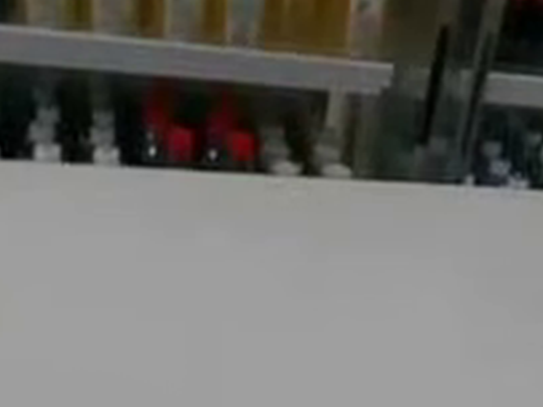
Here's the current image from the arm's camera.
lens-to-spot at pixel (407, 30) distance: 108.5cm
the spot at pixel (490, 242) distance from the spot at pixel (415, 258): 6.1cm
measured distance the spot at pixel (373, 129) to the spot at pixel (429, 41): 18.0cm
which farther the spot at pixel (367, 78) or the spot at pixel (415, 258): the spot at pixel (367, 78)
